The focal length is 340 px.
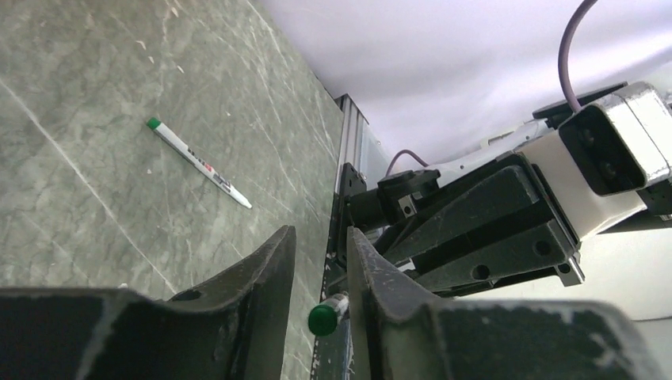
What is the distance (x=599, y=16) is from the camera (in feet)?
1.98

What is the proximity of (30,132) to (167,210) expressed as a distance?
0.344 feet

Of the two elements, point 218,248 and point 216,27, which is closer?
point 218,248

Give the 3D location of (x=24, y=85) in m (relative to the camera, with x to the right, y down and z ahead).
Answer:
(-0.211, -0.072, 0.230)

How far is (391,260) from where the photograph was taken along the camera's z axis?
0.19 m

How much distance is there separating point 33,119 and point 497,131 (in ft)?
2.55

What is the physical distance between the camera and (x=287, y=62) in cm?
55.6

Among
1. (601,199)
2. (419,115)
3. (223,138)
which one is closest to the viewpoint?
(601,199)

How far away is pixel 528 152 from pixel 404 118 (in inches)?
22.86

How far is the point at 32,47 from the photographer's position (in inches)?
9.50

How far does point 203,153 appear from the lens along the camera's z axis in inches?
13.58

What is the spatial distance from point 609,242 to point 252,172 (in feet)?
5.34

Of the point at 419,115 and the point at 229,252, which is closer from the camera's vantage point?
the point at 229,252

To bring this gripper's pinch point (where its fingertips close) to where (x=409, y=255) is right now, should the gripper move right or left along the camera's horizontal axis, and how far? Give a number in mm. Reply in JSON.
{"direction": "right", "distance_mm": 48}

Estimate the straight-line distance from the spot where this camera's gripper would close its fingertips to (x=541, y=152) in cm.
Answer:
13.5

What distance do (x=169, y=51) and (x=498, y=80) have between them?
58.7cm

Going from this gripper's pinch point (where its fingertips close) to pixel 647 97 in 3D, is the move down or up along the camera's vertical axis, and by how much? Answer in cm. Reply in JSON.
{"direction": "up", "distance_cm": 5.8}

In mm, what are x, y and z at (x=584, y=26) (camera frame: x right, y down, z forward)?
(454, -302, 616)

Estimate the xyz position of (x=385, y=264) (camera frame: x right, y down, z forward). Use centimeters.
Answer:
(1.4, 2.0, 9.6)

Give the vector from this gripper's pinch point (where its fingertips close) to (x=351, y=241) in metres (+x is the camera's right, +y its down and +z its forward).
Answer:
(0.012, 0.000, -0.028)

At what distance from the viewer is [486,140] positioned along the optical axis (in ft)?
2.55

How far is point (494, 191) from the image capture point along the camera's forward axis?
18.2 cm

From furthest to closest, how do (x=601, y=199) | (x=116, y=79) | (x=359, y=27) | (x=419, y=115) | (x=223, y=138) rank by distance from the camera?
1. (x=419, y=115)
2. (x=359, y=27)
3. (x=223, y=138)
4. (x=116, y=79)
5. (x=601, y=199)

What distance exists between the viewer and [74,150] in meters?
0.24

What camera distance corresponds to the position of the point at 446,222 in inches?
7.52

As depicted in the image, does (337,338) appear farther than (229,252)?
Yes

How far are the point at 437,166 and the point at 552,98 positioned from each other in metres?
0.38
